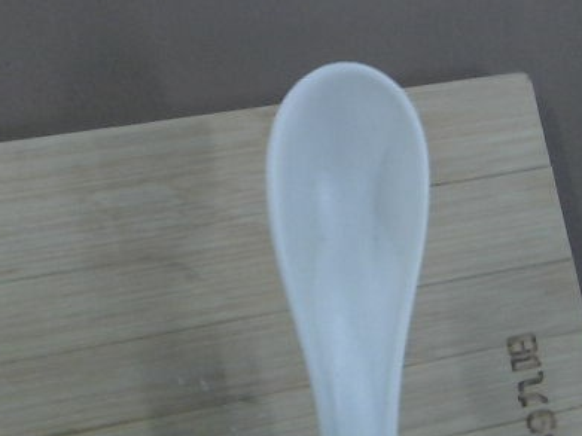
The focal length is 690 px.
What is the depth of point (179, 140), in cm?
21.8
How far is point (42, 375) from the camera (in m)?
0.200
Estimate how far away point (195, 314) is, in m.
0.210
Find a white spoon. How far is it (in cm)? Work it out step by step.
Location: (347, 156)
Edge pixels: (282, 275), (417, 275)
Size in the image = 417 − 282 = 135 px
Real size ≈ 3.3 cm
Distance = focal length × real size / size in the image = 690 × 3.3 / 135 = 16.9 cm
